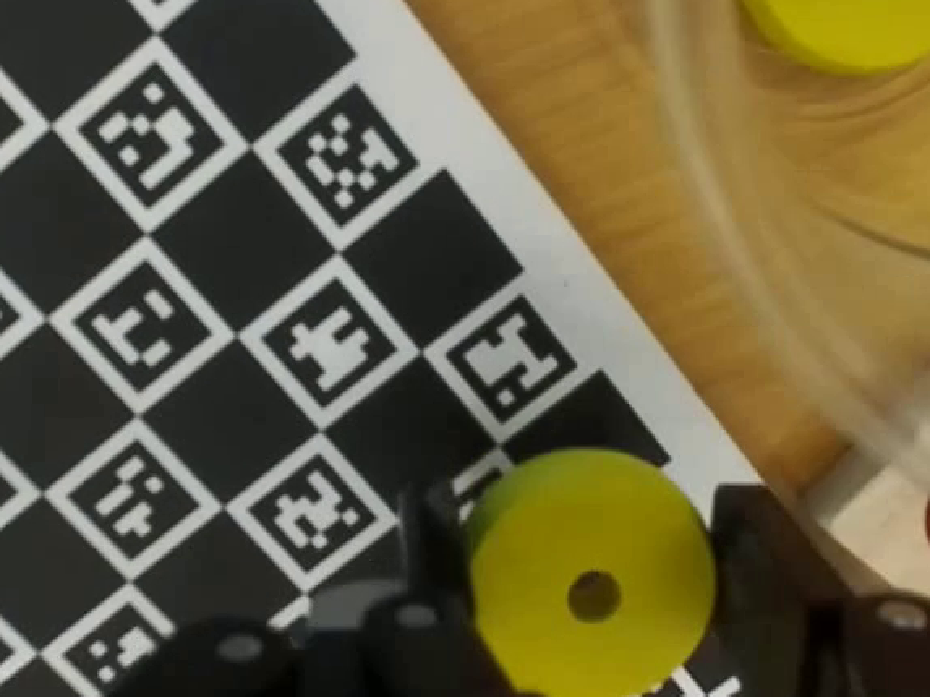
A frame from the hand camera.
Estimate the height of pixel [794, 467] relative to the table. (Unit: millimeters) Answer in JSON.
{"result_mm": 0}

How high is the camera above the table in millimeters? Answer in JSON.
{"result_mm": 182}

